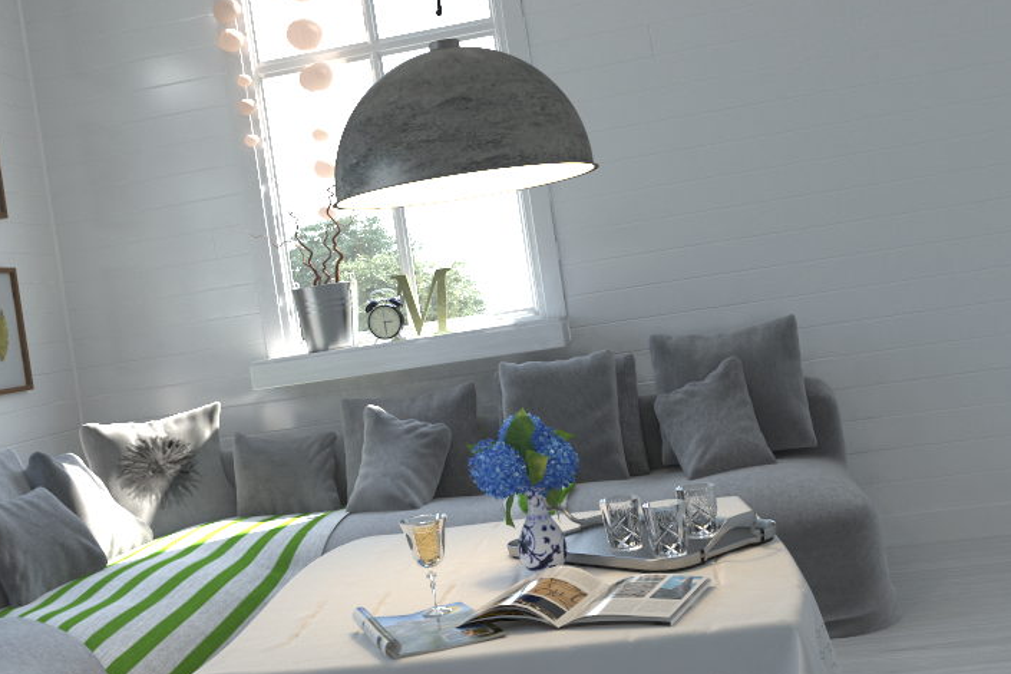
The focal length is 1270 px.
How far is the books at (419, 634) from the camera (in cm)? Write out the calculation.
Edges: (363, 633), (498, 626)
Physical size ≈ 26.0 cm
Size in pixels = √((498 − 363)² + (633 − 626)²) = 135 px
Depth = focal length × physical size / size in pixels = 1270 × 26.0 / 135 = 244.6 cm
